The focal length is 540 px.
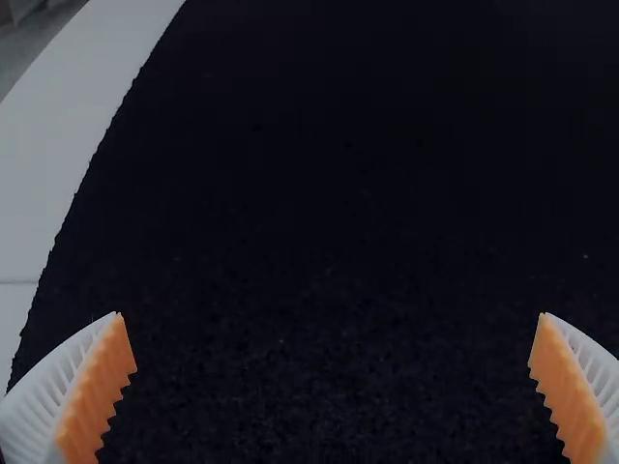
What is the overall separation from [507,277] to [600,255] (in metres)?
0.07

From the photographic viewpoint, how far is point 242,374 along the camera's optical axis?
0.775 feet

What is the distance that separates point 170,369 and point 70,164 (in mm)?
225

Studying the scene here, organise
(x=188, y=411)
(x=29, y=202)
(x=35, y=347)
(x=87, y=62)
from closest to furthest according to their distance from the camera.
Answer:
(x=188, y=411) → (x=35, y=347) → (x=29, y=202) → (x=87, y=62)

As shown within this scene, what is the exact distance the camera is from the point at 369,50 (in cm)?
44.5

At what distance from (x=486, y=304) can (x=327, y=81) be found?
0.769 ft

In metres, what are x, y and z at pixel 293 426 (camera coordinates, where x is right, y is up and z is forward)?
(-0.019, -0.080, 0.218)

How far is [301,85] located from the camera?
40.6 centimetres

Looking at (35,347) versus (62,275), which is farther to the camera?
(62,275)

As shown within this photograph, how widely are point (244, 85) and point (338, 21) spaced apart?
0.485 ft

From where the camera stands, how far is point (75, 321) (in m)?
0.26

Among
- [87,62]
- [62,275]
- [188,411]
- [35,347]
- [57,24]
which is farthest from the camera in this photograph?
[57,24]

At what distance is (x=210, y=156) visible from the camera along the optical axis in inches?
13.73

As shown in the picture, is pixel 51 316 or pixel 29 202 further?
pixel 29 202

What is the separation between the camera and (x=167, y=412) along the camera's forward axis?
8.75 inches

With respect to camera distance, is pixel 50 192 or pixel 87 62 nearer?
pixel 50 192

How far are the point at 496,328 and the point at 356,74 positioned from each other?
252mm

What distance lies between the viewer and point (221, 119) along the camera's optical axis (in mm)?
379

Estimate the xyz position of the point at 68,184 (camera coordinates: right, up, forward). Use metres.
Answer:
(-0.204, 0.044, 0.355)

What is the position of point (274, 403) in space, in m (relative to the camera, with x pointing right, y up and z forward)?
(-0.028, -0.072, 0.226)

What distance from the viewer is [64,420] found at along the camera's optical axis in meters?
0.09

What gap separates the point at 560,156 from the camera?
0.34 meters

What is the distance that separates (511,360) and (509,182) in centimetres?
12.9
